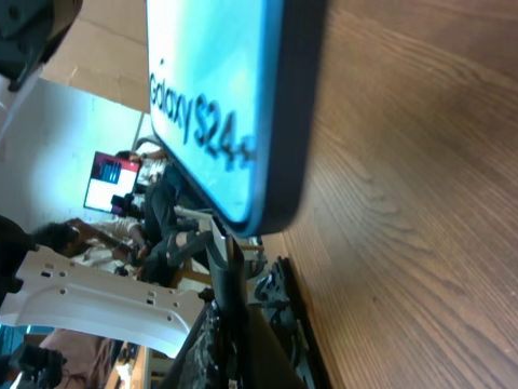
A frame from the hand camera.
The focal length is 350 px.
[request] What's the spacing between the jaw tips and the phone near (234, 49)?
[reply] That's about 2.8 inches.
